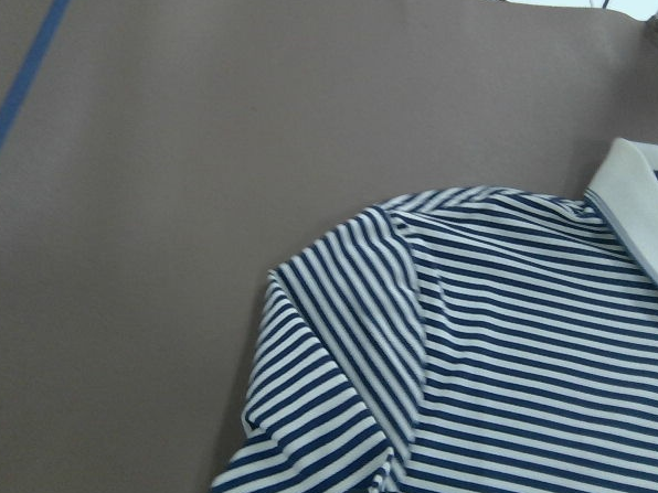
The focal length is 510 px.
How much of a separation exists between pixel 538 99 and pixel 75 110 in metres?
0.259

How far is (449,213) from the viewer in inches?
10.33

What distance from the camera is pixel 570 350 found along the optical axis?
0.780ft

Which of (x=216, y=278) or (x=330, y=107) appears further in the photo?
(x=330, y=107)

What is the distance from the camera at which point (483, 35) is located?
12.72 inches

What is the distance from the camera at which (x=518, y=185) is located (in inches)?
10.93

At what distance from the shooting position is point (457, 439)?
0.708ft

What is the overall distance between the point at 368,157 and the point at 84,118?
149mm

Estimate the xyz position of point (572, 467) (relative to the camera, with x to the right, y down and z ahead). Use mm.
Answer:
(103, 94, 216)

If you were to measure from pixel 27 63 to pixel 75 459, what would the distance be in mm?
208

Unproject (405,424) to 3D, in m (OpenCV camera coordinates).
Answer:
(0.032, 0.074, 0.214)

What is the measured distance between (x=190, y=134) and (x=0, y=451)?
0.541 ft

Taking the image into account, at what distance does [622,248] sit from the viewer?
0.862 feet

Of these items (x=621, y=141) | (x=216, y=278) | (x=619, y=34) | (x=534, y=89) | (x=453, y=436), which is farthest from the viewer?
(x=619, y=34)

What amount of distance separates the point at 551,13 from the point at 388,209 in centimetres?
19.6

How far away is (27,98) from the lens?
269 mm

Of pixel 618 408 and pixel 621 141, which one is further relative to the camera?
pixel 621 141

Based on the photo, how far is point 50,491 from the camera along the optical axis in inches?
7.69

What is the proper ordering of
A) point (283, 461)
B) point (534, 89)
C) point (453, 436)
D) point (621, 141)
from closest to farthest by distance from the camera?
point (283, 461), point (453, 436), point (621, 141), point (534, 89)

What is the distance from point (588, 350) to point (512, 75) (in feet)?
0.555

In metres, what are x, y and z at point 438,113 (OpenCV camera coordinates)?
(0.063, -0.076, 0.293)

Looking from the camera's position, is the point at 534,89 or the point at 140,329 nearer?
the point at 140,329

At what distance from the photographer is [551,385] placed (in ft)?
0.753
